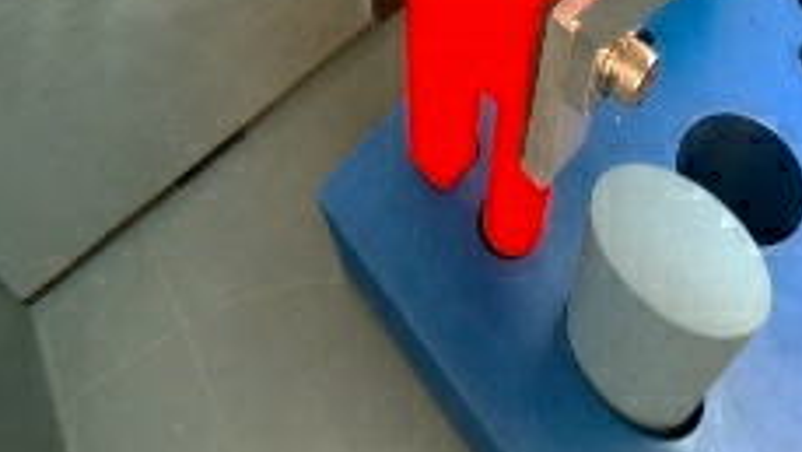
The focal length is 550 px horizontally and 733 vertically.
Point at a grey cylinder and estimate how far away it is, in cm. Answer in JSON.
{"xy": [660, 292], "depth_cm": 12.3}
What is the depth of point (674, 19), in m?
0.226
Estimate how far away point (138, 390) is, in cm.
22.8
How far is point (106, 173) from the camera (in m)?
0.255
